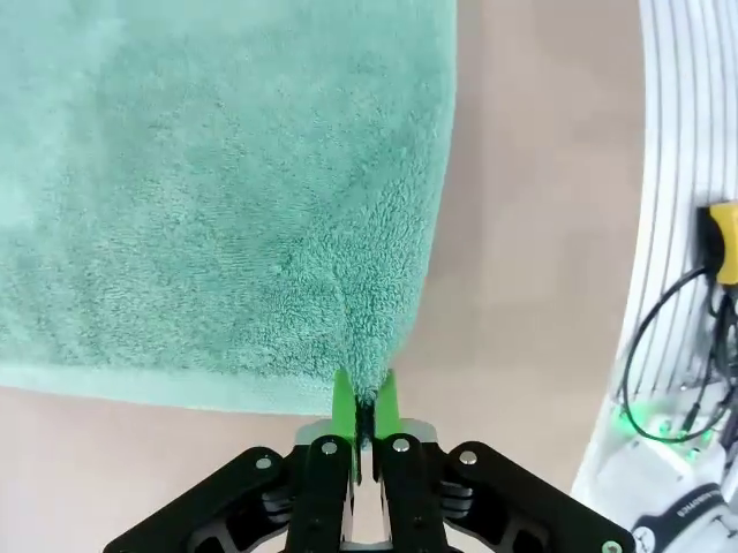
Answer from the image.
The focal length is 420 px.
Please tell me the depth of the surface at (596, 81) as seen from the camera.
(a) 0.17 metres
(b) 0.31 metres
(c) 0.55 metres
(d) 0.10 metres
a
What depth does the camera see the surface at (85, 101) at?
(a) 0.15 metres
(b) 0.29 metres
a
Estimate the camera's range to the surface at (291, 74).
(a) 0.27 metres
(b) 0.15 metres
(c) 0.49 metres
b
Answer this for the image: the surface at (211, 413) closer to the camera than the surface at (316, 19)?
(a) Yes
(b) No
b
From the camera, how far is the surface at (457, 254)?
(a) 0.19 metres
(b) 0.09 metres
a
